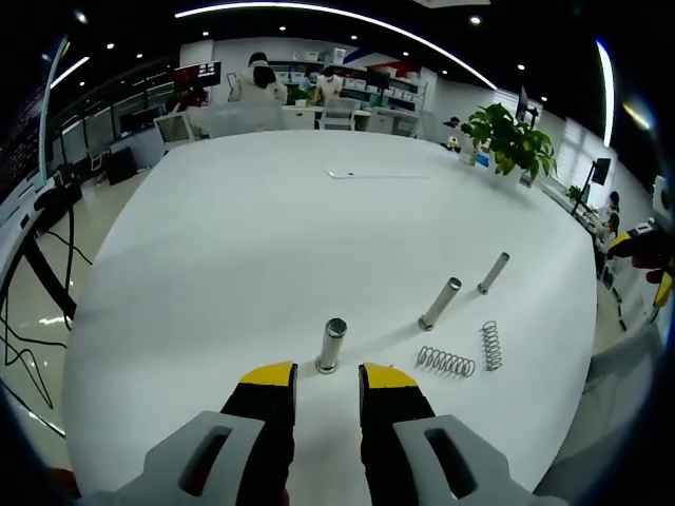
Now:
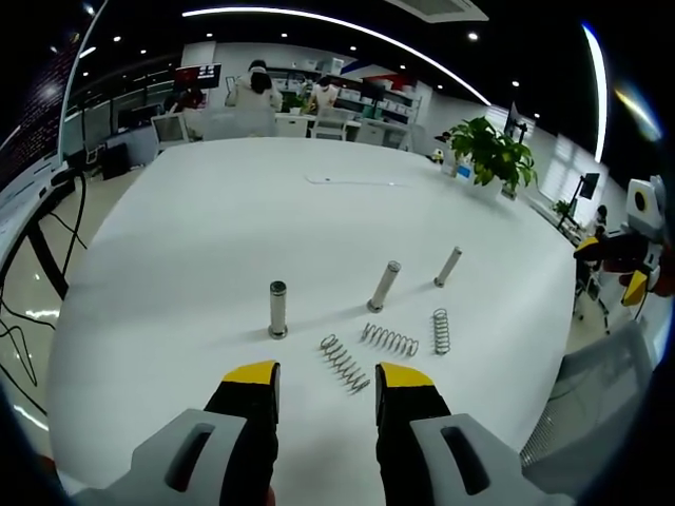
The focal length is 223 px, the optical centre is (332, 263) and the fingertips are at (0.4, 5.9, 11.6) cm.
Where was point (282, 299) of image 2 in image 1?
[339, 340]
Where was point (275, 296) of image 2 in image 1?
[332, 337]
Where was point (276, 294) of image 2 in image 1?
[334, 335]
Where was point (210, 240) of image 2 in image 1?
[227, 252]
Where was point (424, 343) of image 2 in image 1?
[477, 360]
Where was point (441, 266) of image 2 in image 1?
[485, 271]
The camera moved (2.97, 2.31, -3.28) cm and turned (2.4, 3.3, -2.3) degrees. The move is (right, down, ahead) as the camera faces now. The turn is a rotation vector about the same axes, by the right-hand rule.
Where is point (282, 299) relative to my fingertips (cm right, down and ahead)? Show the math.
Match in image 1: (339, 340)
Lens distortion: small
With the camera's turn undone = (339, 340) rotated by (-2.4, -3.3, 2.3) degrees = (323, 351)
Parallax in y = 351 - 299 = 52 px
Pixels from centre = 351 - 263 = 88 px
Depth = (focal length · move down - pixels from centre · move ahead) / parallax = (223 · 2.31 - 88 · (-3.28)) / 52 = (515.13 - (-288.64)) / 52 = 803.77 / 52 = 15.5 cm
Right of the camera ≈ -3.6 cm
Down from the camera ≈ 2.6 cm
From the fingertips = (right, down, depth) - fingertips = (-3.6, 2.6, 15.5) - (0.4, 5.9, 11.6) = (-4.0, -3.3, 3.9) cm
Between the fingers? no
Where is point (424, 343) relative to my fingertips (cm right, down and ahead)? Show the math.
Match in image 1: (477, 360)
Lens distortion: too large to triangulate
Estimated depth ≈ 19.8 cm
Right of the camera ≈ 9.1 cm
Down from the camera ≈ 7.9 cm
From the fingertips = (right, down, depth) - fingertips = (9.1, 7.9, 19.8) - (0.4, 5.9, 11.6) = (8.7, 2.0, 8.2) cm
Between the fingers? no
